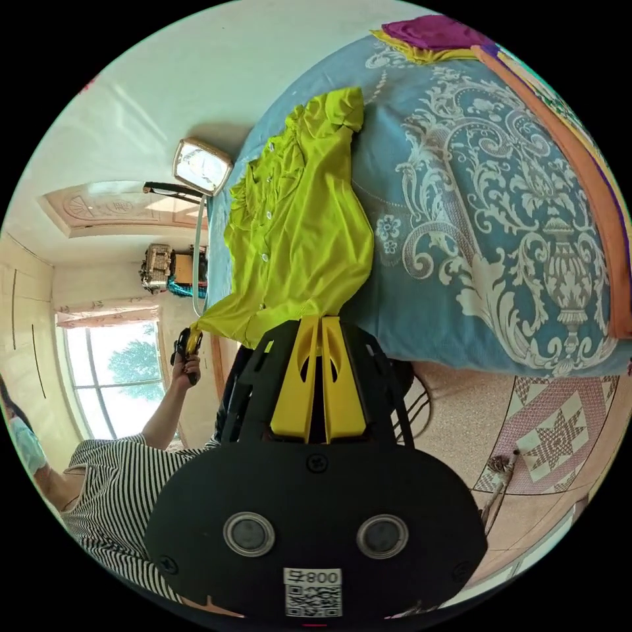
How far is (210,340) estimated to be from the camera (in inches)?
106.15

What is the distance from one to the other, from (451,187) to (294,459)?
0.241m

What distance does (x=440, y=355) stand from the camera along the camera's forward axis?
164mm

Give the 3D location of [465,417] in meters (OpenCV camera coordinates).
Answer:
(0.508, 0.332, 0.466)

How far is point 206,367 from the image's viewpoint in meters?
2.628

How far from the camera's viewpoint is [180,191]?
821mm

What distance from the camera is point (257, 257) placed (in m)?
0.421

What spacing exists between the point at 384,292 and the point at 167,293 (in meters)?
2.974

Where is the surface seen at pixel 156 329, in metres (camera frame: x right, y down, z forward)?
(-2.343, 0.114, 2.055)

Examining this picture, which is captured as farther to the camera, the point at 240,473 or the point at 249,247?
the point at 249,247

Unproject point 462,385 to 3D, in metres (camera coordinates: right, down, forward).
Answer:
(0.480, 0.212, 0.482)

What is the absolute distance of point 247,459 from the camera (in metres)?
0.044

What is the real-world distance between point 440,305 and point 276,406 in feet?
0.554

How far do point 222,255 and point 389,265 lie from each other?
74.9cm

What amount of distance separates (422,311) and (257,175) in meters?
0.576

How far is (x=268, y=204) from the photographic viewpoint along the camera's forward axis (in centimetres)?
39.6

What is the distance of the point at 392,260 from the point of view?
19.3cm

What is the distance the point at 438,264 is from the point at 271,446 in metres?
0.194

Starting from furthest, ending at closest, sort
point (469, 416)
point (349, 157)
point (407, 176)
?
point (469, 416), point (349, 157), point (407, 176)

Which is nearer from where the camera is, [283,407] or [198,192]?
[283,407]

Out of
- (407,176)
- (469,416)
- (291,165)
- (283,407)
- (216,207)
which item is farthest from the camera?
(216,207)

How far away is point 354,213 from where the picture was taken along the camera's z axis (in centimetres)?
21.0
